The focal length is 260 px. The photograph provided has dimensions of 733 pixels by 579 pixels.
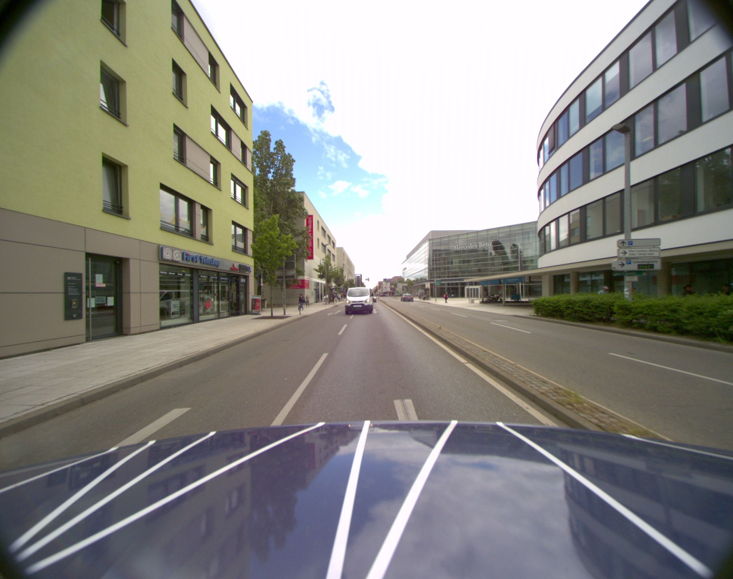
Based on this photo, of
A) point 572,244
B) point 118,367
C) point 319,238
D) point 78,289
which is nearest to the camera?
point 118,367

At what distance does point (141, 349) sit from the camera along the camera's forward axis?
308 inches

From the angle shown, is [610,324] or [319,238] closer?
[610,324]

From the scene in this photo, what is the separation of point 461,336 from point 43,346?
42.1 feet

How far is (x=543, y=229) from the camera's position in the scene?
21.9 meters

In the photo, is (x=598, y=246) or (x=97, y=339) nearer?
(x=97, y=339)

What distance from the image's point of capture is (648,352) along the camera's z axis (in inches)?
312

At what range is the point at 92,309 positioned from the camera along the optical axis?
27.2ft

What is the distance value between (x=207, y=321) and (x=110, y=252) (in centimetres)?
608

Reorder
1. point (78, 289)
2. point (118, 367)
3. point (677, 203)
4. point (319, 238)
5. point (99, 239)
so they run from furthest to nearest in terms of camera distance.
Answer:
point (319, 238) > point (677, 203) > point (99, 239) > point (78, 289) > point (118, 367)

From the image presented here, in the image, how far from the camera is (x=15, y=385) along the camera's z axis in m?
4.92

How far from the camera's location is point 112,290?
9782 mm

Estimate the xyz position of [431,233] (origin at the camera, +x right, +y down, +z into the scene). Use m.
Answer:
(19.40, -17.79, 77.86)

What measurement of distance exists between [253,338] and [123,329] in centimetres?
435

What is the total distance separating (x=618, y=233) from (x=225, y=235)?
79.9 feet

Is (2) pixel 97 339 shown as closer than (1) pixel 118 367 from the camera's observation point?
No

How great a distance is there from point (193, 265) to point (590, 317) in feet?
60.2

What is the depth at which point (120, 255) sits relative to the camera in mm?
8848

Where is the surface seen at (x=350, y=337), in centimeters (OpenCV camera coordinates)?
(-67, 169, 970)

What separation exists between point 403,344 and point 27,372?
9280 millimetres

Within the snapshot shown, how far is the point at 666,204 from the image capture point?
13.7m

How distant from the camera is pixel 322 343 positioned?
28.3 feet

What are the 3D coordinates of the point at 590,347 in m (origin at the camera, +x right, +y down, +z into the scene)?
(7.39, 1.84, 8.52)
